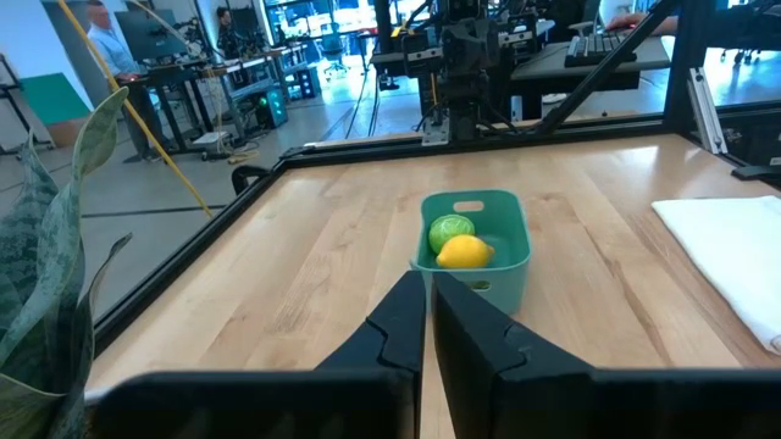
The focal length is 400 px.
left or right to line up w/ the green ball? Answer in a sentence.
It's right for the green ball.

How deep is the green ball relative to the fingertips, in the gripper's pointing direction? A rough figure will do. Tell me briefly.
Around 11 inches forward.

